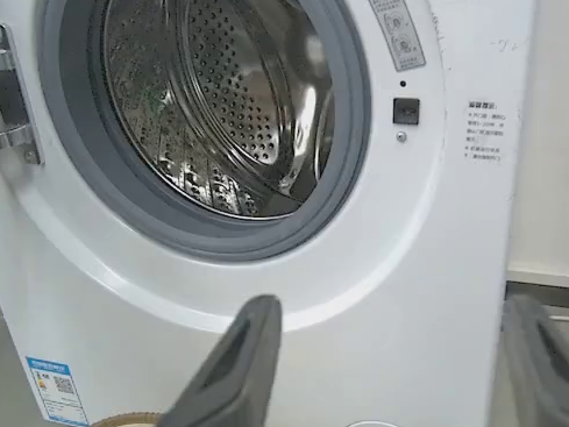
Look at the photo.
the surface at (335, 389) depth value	60.2 cm.
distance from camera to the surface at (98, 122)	66.7 cm.
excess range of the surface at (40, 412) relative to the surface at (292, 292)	30.6 cm.
